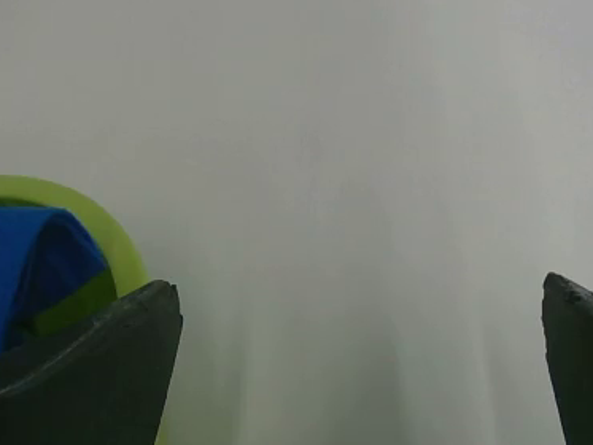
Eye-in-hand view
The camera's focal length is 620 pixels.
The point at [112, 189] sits 0.30 meters from the camera.
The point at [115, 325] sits 0.12 meters from the camera.
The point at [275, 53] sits 0.33 meters from the camera.
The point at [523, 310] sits 0.23 meters from the camera.
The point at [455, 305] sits 0.24 meters from the camera.
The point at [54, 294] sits 0.17 meters from the camera.
